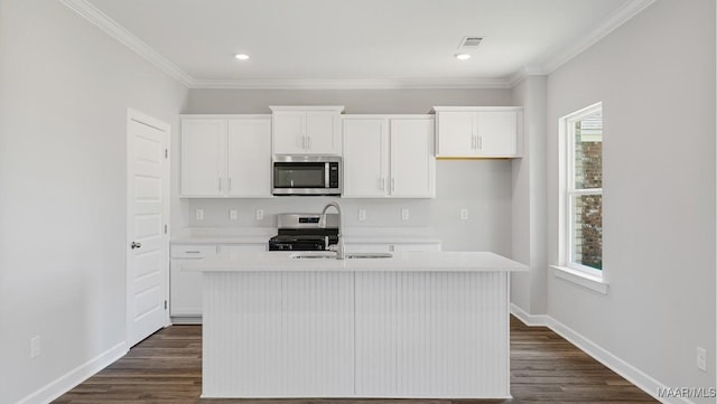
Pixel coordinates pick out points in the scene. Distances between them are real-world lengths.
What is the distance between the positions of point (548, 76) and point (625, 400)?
9.99ft

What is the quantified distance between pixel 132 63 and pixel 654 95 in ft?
13.0

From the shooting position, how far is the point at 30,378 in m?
2.67

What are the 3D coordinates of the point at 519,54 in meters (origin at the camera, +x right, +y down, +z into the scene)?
(1.48, -1.37, 4.19)

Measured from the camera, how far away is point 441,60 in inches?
173

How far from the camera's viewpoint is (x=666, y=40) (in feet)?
9.20

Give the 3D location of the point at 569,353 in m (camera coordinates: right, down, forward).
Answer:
(1.73, 1.24, 3.72)

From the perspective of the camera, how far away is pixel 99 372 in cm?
333

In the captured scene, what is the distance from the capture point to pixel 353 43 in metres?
3.88

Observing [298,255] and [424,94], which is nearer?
[298,255]

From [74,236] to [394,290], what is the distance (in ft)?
7.16

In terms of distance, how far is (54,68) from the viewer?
2.87 meters

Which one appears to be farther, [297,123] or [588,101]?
[297,123]

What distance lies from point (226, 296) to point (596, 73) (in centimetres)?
326

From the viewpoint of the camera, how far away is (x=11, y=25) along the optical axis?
8.27 ft

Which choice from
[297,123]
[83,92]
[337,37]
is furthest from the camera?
[297,123]

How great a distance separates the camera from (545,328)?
14.6 feet

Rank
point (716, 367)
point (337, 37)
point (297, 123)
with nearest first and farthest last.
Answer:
point (716, 367), point (337, 37), point (297, 123)

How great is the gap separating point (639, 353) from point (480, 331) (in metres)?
1.19

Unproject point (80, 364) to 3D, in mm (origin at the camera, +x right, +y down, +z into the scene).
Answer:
(-1921, 1121, 3129)

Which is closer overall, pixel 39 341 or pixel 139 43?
pixel 39 341

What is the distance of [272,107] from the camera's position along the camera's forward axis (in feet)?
15.6

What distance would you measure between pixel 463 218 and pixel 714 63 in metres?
3.04
